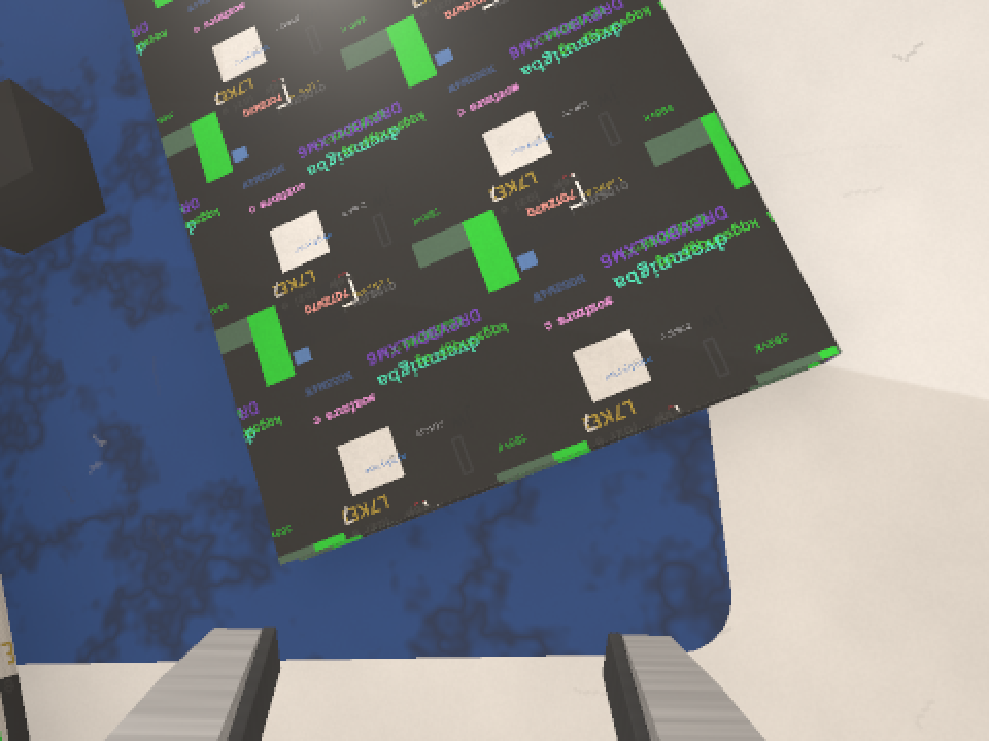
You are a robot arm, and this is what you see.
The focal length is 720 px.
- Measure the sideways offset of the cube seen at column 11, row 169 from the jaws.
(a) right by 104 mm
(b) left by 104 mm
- b
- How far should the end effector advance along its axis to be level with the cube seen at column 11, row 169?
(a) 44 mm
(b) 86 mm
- b
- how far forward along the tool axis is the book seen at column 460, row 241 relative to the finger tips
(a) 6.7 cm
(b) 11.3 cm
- a
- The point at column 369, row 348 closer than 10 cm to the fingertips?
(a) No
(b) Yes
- b
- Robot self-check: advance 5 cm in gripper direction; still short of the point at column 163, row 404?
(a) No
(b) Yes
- b
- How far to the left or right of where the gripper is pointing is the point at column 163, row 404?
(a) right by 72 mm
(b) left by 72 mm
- b
